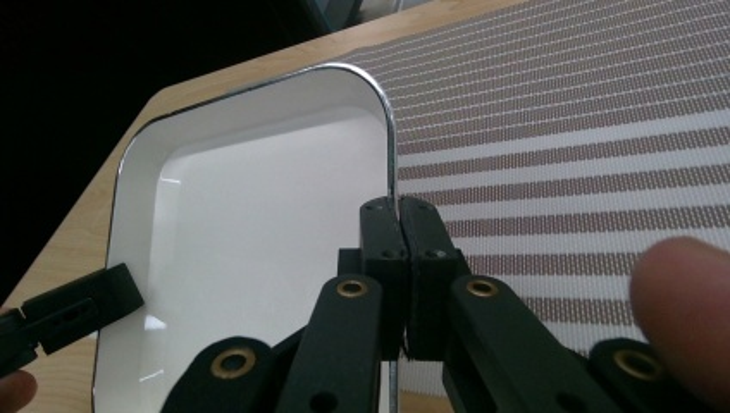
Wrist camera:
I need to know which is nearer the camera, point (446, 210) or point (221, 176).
Point (221, 176) is closest.
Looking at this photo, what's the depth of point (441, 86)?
Its depth is about 11.3 in.
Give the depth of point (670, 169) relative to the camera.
About 7.1 in from the camera.
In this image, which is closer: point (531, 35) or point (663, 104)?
That's point (663, 104).
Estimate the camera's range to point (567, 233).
The camera is 7.3 in from point (567, 233).
